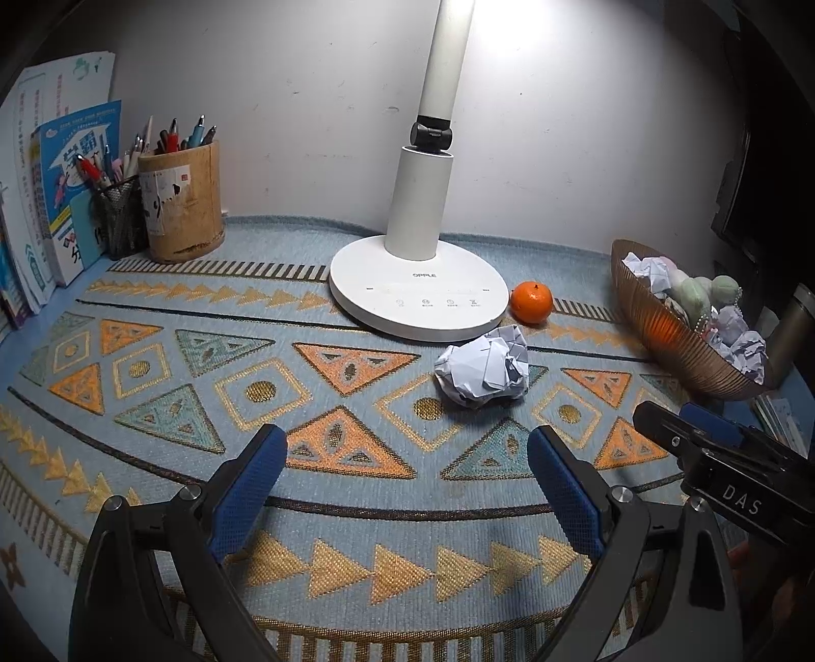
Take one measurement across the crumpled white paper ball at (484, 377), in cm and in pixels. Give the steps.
True span ≈ 3.4 cm
Edge pixels: (474, 340), (490, 400)
Apparent span = √((490 - 474)² + (400 - 340)²) = 62 px
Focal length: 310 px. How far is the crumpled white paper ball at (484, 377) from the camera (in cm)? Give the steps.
Depth = focal length · true span / apparent span = 310 · 3.4 / 62 = 17.0 cm
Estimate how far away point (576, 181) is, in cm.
29.4
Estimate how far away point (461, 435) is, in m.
0.168
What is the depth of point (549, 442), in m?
0.095
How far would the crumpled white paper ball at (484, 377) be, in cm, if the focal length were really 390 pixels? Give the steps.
Depth = focal length · true span / apparent span = 390 · 3.4 / 62 = 21.4 cm
